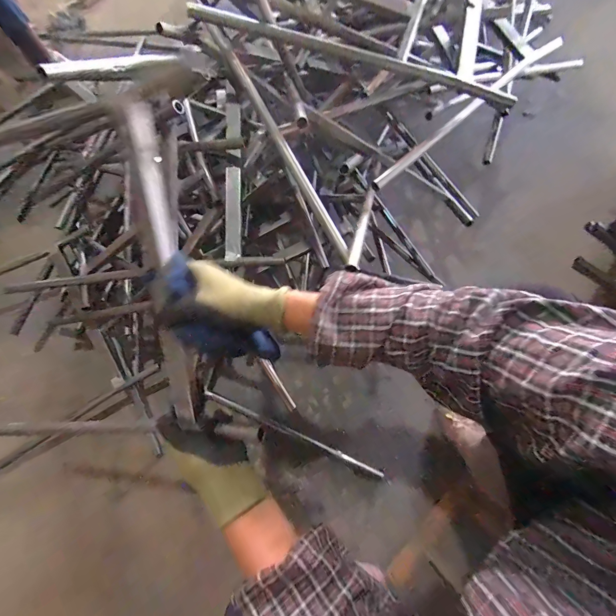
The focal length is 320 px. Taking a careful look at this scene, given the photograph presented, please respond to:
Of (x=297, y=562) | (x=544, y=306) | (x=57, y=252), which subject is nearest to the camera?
(x=544, y=306)

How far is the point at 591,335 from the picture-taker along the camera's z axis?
224 mm

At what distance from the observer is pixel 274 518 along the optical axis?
0.34m

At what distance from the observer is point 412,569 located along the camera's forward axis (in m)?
0.66

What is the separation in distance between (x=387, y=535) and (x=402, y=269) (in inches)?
25.70

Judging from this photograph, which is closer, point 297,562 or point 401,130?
point 297,562

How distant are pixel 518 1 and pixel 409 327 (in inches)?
39.64

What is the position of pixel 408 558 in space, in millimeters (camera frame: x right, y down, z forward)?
(213, 531, 670)

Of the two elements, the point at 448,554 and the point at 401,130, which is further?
the point at 401,130

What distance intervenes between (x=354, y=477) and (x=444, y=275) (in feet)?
2.04

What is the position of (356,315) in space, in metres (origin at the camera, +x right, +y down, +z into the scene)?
(0.050, 0.008, 0.328)

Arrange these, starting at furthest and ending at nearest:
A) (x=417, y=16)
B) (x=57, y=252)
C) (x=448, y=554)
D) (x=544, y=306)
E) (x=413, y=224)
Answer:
(x=413, y=224) > (x=57, y=252) > (x=448, y=554) > (x=417, y=16) > (x=544, y=306)

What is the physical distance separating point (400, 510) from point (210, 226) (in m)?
0.74

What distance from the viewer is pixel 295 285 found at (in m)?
0.80

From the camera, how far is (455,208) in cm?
69.2

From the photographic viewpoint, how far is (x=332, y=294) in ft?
1.07

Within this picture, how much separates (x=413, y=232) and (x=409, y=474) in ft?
2.19

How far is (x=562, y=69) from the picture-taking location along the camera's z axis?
990mm

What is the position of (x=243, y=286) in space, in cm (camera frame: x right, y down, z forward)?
(-7.1, -2.4, 34.7)

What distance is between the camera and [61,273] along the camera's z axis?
76.4 centimetres

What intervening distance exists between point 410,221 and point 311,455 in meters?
0.72

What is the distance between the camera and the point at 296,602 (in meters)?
0.29
